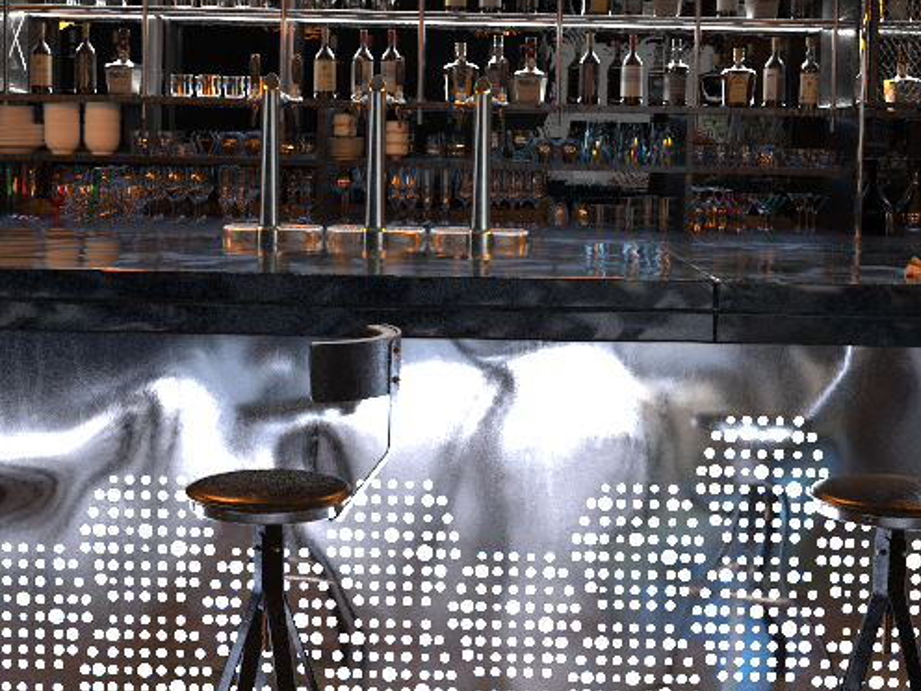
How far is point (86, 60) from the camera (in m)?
6.806
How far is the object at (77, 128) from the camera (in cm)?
676.6
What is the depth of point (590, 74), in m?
6.817
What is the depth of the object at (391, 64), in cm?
688.8
